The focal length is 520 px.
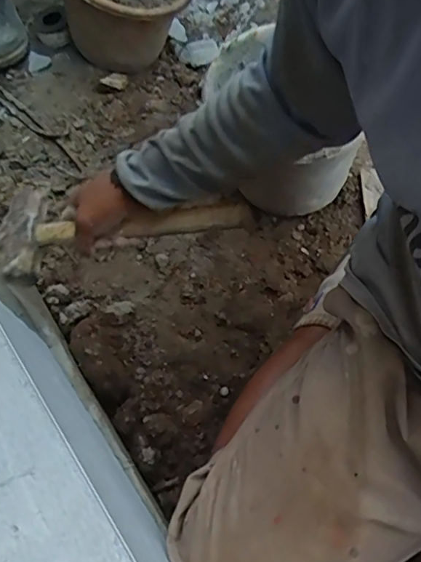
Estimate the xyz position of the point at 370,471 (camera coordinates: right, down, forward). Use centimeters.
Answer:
(12.9, 15.3, 40.6)

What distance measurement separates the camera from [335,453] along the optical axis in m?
0.416

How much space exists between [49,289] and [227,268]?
10.96 inches

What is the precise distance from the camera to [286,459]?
0.428 meters

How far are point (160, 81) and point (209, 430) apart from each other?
0.720m

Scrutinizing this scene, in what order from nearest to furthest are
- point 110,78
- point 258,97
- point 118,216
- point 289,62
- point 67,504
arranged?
1. point 67,504
2. point 289,62
3. point 258,97
4. point 118,216
5. point 110,78

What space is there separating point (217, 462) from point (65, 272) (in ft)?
1.545

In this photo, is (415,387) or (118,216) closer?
(415,387)

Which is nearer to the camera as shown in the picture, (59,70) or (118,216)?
(118,216)

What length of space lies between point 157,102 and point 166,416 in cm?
62.4

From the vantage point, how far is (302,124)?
1.519 feet

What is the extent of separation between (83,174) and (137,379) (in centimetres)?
40.0

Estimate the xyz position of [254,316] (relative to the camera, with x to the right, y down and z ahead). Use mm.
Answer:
(69, 55, 789)

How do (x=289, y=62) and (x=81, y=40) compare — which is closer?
(x=289, y=62)

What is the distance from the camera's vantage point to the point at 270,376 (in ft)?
1.718

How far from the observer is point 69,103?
105.3cm

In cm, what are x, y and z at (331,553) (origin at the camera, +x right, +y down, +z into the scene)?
(9.8, 22.0, 40.8)

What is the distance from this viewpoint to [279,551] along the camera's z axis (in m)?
0.413

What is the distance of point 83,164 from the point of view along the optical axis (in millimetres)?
972

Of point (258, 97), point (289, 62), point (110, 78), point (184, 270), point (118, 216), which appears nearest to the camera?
point (289, 62)

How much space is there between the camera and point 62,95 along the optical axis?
1.070 m

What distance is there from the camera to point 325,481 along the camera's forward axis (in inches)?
16.18

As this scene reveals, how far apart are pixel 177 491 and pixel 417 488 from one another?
15.89 inches
